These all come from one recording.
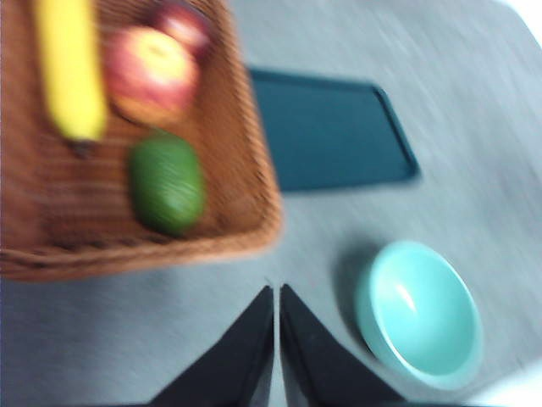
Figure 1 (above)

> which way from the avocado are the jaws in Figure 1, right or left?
right
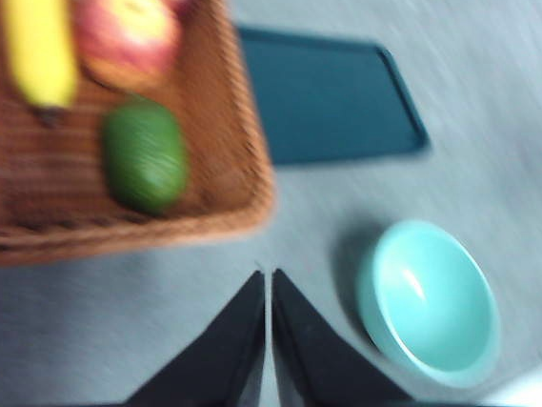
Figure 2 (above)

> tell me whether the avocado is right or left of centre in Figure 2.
left
